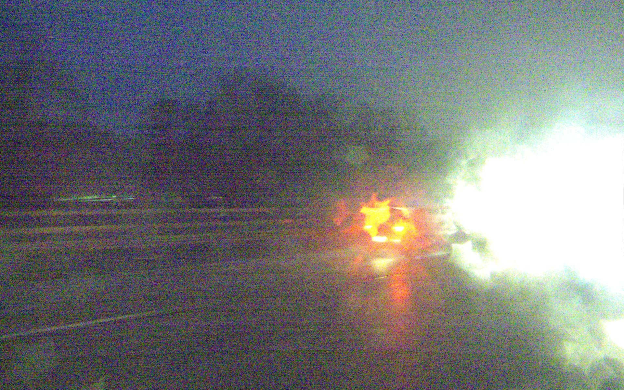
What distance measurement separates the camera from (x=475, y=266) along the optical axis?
23.8 ft

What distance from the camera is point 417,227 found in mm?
9112

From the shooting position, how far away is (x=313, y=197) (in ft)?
142

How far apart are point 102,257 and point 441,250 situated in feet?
31.8

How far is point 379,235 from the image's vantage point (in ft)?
27.5

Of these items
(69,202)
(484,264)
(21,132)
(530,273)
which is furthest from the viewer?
(21,132)

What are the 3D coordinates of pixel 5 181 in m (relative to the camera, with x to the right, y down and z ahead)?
(-27.34, -1.34, 28.29)

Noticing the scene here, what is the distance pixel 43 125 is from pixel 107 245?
30180 mm

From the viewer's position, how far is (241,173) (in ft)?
140

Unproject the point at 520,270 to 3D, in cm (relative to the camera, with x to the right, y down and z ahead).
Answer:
(433, 147, 672)

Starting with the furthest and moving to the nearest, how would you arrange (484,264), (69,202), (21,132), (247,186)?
(247,186) → (21,132) → (69,202) → (484,264)

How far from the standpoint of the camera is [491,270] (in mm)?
6839

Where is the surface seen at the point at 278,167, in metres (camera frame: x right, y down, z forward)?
(-4.70, -3.73, 41.85)

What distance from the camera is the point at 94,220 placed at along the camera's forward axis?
33.3ft

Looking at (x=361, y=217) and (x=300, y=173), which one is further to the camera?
(x=300, y=173)

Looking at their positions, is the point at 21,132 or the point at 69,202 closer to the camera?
the point at 69,202

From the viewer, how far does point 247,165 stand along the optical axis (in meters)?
42.7

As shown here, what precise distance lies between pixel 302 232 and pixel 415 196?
38802mm

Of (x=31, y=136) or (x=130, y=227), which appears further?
(x=31, y=136)

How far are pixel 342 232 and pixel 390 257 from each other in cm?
142

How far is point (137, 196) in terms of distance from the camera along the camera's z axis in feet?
105

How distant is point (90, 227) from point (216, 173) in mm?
37244

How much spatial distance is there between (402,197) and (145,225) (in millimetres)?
42694
